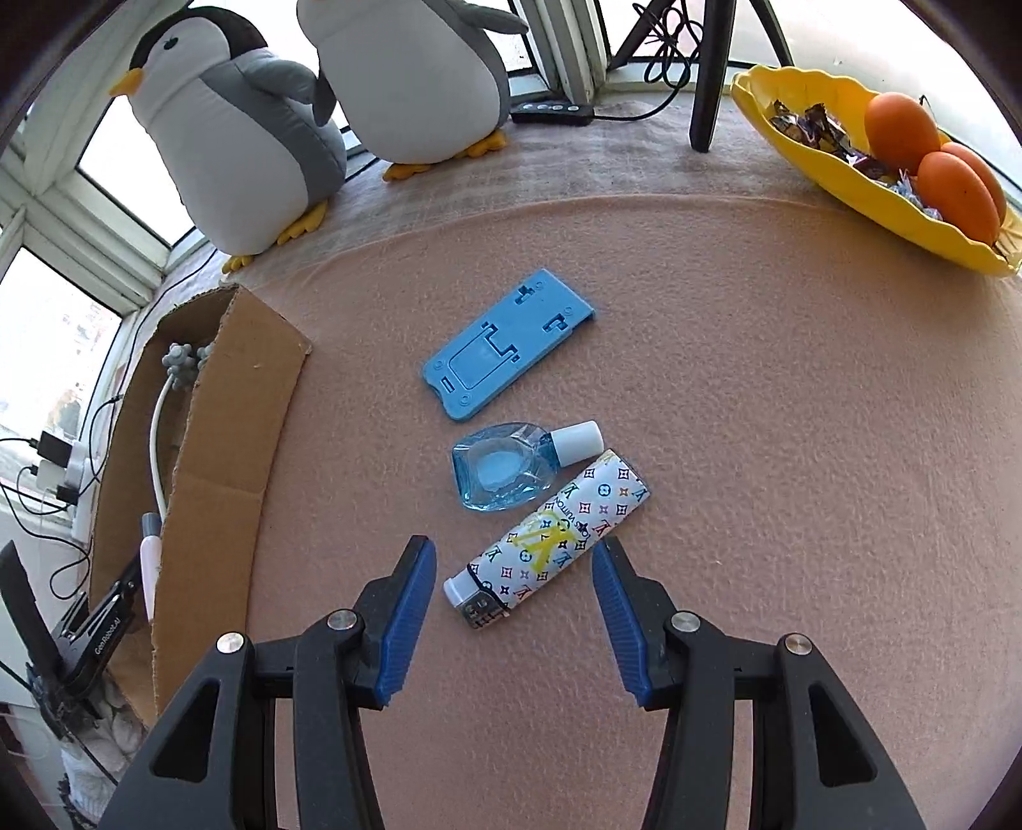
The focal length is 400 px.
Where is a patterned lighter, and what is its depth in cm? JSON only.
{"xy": [594, 502], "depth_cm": 13.4}
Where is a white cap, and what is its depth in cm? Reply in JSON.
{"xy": [580, 442], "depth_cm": 14.1}
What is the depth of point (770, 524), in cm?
12.2
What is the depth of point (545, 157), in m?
0.222
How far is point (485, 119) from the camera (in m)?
0.215
